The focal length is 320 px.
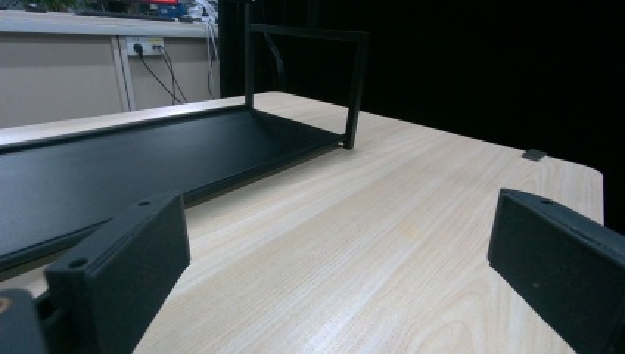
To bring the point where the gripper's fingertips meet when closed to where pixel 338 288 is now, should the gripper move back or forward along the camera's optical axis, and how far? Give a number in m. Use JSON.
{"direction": "forward", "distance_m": 0.071}

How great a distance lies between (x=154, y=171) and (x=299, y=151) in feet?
0.480

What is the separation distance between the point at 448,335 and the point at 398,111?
3.667 feet

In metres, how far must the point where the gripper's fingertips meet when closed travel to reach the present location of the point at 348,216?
0.148

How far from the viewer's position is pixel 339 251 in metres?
0.216

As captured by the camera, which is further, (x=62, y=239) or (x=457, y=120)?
(x=457, y=120)

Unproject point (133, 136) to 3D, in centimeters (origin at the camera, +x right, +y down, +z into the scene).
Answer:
(-21.1, -4.9, 37.6)

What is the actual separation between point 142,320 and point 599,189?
44.8 centimetres

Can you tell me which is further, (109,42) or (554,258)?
(109,42)

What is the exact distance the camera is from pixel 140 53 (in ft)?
4.882

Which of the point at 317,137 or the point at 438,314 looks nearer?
the point at 438,314

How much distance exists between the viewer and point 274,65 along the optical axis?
1.479m

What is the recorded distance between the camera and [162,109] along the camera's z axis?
1.697 feet

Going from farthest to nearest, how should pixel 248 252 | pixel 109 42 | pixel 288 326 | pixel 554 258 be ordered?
1. pixel 109 42
2. pixel 248 252
3. pixel 288 326
4. pixel 554 258

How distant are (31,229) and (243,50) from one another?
1.240 metres

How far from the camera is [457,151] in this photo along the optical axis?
1.405 feet

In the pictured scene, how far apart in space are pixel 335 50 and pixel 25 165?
117.5cm

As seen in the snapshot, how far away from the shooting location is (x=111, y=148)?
1.127ft

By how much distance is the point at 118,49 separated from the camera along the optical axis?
4.644ft

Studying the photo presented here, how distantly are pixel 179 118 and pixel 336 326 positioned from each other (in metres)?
0.372

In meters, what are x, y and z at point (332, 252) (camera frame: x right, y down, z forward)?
(0.013, 0.050, 0.215)

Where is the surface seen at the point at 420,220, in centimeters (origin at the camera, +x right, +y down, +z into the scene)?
(8.8, 3.5, 25.9)

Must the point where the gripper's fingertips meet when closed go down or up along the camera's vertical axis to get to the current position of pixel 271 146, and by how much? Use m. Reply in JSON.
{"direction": "up", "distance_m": 0.044}

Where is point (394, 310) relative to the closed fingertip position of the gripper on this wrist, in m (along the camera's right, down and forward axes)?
(0.035, 0.064, 0.058)

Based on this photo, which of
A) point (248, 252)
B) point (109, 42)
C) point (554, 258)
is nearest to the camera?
point (554, 258)

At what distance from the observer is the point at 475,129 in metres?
1.048

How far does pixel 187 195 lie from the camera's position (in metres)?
0.249
